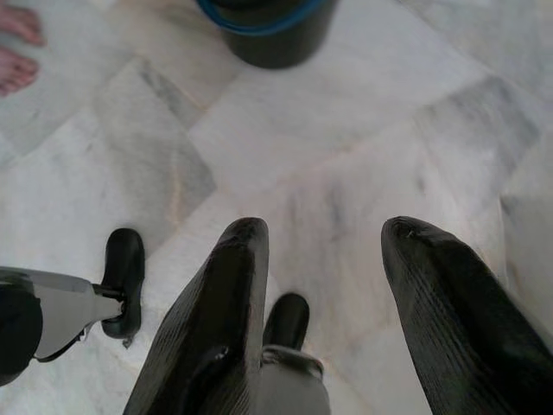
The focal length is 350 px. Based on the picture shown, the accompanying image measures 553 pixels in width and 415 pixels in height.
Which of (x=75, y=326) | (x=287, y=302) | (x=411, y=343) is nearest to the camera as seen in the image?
(x=411, y=343)

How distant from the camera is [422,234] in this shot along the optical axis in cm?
8.0

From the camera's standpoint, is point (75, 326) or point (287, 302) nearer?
point (75, 326)

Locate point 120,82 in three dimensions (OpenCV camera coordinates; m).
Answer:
(-0.322, -0.247, 0.716)

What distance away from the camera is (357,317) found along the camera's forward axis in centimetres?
64.3

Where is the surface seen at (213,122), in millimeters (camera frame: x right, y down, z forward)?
(-125, -160, 695)

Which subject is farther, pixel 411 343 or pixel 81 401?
pixel 81 401

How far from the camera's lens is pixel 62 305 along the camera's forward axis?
1.372 ft

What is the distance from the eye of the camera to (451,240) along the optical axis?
0.075 metres

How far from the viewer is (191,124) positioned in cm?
69.6

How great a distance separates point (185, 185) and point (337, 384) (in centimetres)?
46.8

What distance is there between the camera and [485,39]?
27.60 inches

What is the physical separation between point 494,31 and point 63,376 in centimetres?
108.2

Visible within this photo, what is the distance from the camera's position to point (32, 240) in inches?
26.90

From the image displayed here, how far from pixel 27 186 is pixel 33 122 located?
133 millimetres

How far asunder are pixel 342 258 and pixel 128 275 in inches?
15.41

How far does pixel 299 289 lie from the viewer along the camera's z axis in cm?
65.3
